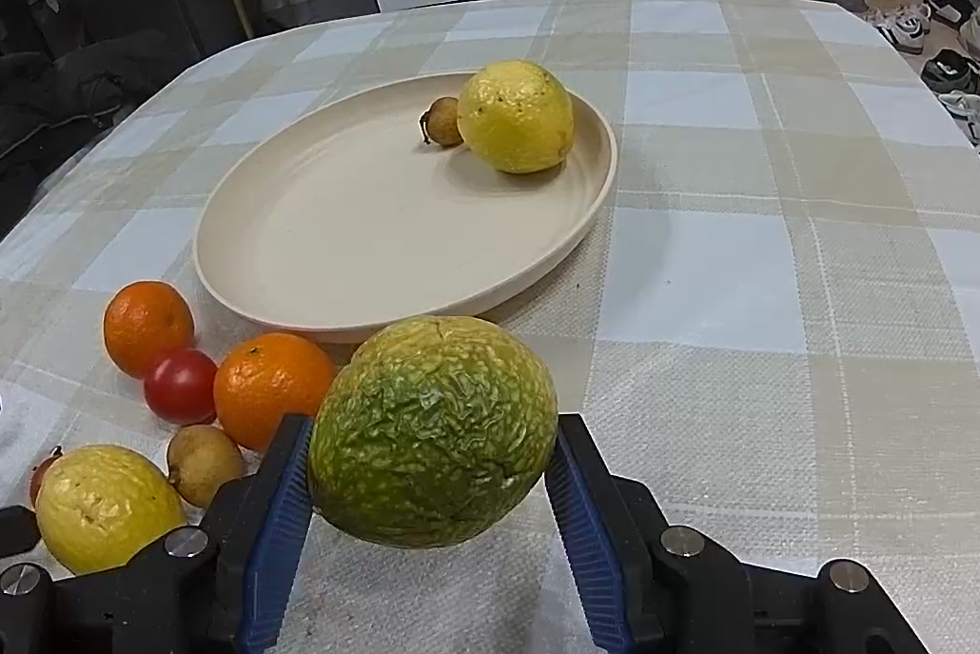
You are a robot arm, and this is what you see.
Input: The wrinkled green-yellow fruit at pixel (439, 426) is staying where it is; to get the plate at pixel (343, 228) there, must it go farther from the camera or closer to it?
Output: Closer
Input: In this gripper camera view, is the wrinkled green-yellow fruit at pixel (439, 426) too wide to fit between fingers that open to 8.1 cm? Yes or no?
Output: No
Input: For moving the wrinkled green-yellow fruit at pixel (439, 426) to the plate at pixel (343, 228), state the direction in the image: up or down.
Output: Up
